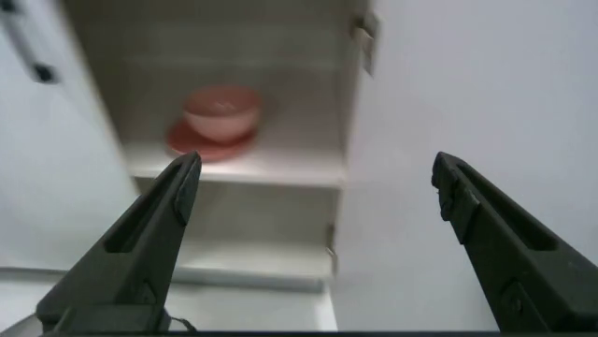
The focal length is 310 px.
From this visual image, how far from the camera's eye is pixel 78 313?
0.061 meters

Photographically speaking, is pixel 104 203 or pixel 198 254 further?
pixel 198 254

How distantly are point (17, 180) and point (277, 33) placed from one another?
2.010 feet

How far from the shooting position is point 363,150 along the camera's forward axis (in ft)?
1.313

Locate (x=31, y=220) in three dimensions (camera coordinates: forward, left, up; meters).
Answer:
(0.580, 0.508, -0.091)

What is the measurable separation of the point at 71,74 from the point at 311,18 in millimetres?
546

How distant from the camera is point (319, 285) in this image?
30.03 inches

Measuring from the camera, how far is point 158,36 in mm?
767

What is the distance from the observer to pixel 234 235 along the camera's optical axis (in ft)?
2.426

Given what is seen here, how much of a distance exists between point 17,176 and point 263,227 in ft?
1.546

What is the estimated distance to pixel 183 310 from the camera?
2.373 feet

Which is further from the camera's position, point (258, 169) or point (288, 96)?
point (288, 96)

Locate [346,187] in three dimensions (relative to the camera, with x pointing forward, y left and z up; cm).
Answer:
(48.7, -7.4, -2.5)

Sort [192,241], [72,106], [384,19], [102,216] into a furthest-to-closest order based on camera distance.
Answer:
[192,241]
[102,216]
[72,106]
[384,19]

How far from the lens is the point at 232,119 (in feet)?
1.646

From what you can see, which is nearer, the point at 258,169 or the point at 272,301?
the point at 258,169

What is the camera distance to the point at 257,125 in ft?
1.950

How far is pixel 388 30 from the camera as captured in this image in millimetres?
305

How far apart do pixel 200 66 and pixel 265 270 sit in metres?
0.519

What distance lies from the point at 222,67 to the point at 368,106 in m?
0.525

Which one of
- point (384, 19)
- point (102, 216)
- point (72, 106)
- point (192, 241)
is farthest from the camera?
point (192, 241)

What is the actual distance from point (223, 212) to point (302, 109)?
1.118 ft

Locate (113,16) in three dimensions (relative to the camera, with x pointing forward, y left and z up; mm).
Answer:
(717, 438, 367)
